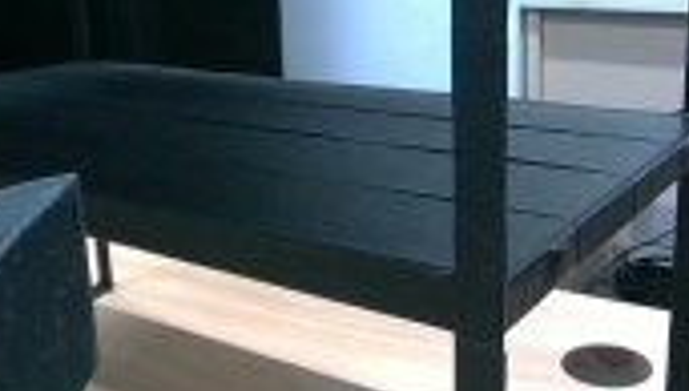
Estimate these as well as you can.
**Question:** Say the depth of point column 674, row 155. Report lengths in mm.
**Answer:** 261 millimetres.

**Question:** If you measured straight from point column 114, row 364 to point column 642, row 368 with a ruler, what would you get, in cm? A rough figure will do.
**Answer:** 26 centimetres.

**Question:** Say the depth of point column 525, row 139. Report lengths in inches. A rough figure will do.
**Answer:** 11 inches.

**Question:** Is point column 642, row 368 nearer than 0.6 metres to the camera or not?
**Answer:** Yes.

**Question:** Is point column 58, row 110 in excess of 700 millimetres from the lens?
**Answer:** No.

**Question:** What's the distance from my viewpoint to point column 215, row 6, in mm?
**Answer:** 1216 millimetres.

